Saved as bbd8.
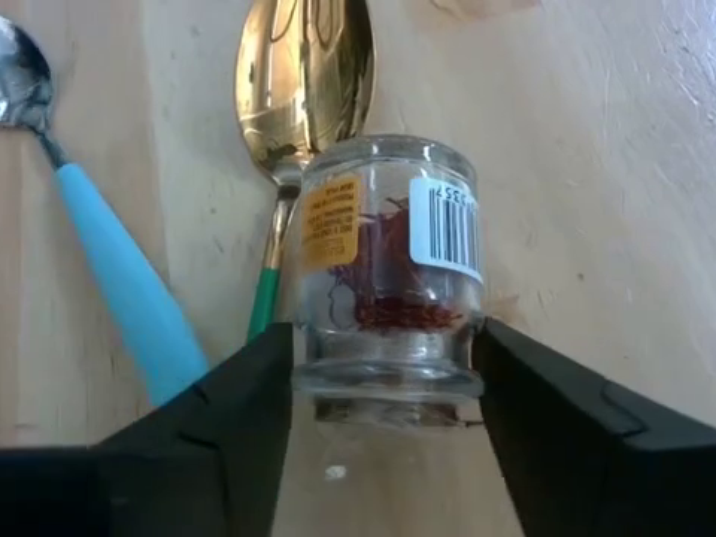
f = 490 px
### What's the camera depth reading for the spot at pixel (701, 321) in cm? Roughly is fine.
about 12 cm

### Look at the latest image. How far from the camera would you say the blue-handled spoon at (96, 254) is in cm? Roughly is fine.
about 13 cm

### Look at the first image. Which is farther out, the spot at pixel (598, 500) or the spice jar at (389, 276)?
the spice jar at (389, 276)

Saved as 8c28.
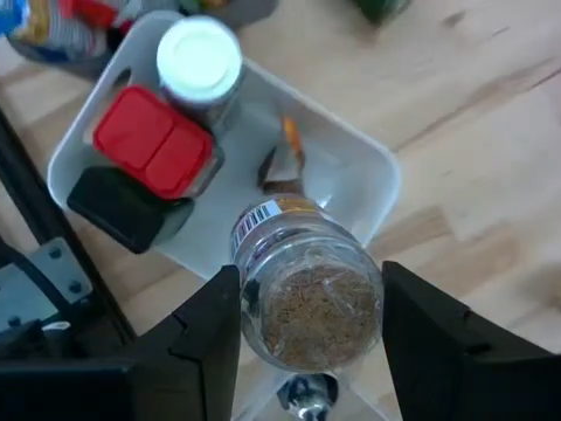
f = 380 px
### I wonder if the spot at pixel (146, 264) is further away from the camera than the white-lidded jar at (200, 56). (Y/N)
Y

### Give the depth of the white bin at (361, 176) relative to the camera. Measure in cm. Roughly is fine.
about 31 cm

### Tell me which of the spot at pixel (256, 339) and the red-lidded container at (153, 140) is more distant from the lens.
the red-lidded container at (153, 140)

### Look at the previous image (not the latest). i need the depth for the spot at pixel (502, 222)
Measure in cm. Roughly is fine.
about 13 cm

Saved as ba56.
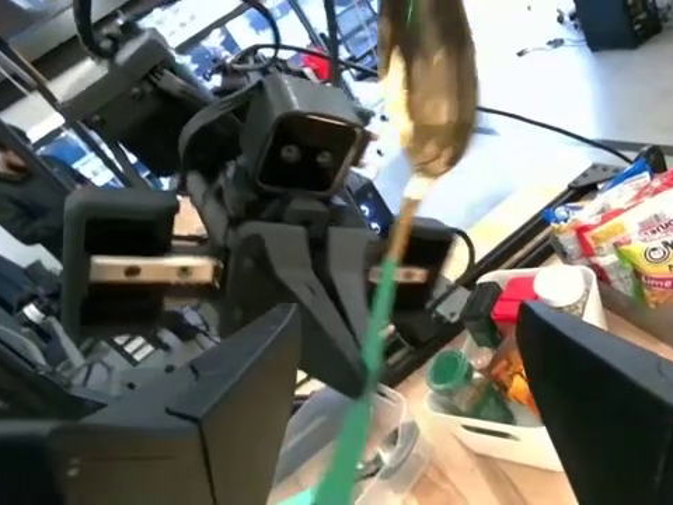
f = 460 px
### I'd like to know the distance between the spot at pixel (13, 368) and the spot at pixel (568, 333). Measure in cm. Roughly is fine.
about 52 cm

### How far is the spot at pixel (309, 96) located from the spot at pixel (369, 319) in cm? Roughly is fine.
about 10 cm

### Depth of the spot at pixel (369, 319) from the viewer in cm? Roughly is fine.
about 18 cm

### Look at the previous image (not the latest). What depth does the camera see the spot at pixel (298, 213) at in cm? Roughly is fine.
about 12 cm

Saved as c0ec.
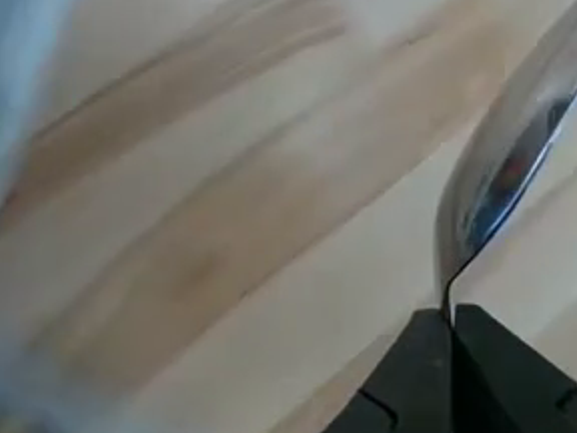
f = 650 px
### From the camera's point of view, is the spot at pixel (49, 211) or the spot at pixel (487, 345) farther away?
the spot at pixel (49, 211)

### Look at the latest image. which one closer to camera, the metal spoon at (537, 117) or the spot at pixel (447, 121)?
the metal spoon at (537, 117)

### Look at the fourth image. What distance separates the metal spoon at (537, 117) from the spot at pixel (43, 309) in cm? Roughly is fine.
about 18 cm

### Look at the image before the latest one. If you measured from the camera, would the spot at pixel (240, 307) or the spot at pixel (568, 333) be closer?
the spot at pixel (568, 333)

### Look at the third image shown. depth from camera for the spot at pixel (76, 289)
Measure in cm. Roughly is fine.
about 18 cm

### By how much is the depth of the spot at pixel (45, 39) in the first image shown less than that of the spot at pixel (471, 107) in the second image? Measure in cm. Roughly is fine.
16 cm

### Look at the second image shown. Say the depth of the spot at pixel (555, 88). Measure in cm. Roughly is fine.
about 33 cm

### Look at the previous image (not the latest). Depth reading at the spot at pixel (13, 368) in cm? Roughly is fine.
about 46 cm

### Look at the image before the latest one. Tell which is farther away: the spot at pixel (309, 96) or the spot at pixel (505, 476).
the spot at pixel (505, 476)

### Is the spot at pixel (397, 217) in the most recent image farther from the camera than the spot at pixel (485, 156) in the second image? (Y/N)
N

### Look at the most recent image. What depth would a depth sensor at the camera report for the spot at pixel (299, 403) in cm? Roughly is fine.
about 24 cm

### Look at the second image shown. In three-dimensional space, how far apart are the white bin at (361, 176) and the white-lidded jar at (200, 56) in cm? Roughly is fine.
about 16 cm

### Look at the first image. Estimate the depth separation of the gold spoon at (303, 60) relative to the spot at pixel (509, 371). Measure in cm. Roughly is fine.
about 4 cm

